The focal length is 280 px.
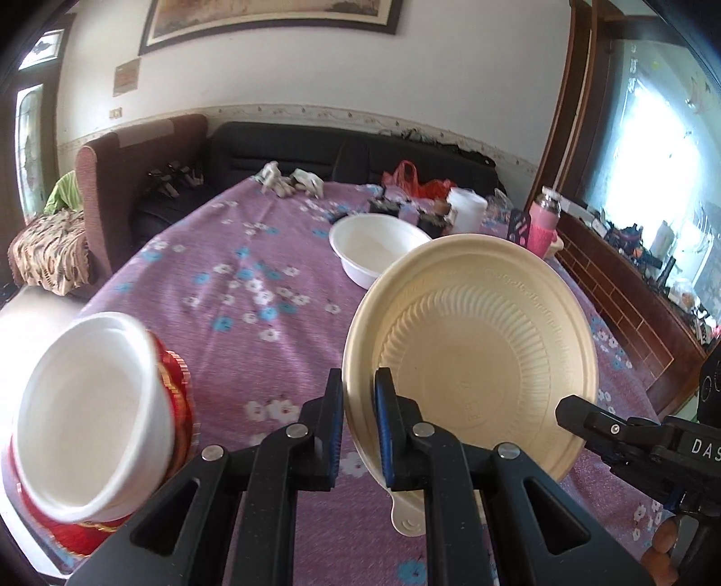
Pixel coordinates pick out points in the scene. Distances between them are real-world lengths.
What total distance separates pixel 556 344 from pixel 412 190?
44.50 inches

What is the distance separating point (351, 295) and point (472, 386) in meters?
0.221

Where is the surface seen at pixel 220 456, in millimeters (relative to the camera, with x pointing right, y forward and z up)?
(-40, 63, -44)

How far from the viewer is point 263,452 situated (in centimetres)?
6.6

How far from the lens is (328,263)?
1.298ft

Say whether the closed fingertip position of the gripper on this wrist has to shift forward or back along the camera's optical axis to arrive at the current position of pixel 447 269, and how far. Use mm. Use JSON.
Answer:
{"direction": "forward", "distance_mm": 22}

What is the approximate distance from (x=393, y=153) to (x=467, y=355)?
4.877 ft

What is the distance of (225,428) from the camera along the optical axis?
0.605ft

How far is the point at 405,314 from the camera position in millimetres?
155

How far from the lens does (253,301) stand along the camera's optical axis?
310 mm

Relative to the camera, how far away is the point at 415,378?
154 mm

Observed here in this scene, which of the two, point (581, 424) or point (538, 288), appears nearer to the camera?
point (581, 424)

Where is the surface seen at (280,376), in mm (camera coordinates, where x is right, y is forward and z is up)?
(-71, 238, -66)

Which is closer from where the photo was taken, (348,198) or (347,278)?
(347,278)

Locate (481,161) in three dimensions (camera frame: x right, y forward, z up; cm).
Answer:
(76.7, 145.1, 89.3)

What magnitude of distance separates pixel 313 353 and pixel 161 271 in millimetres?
246

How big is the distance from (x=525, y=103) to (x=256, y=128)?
70.12 inches

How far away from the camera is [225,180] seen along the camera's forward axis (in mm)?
1350

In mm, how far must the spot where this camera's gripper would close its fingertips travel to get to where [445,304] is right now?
69

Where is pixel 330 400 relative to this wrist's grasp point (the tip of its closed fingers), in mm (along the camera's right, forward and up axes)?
(-10, -36, 0)

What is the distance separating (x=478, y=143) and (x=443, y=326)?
1.865m

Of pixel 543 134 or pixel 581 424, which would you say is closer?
pixel 581 424

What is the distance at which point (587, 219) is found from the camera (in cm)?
97.4

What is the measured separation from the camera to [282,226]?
0.473 m

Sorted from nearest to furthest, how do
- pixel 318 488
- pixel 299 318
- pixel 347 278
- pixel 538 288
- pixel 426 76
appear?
pixel 318 488, pixel 538 288, pixel 299 318, pixel 347 278, pixel 426 76

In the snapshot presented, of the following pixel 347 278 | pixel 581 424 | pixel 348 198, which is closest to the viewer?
pixel 581 424

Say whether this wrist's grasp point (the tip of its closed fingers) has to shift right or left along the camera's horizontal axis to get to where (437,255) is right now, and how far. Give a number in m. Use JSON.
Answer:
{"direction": "right", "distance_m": 0.043}
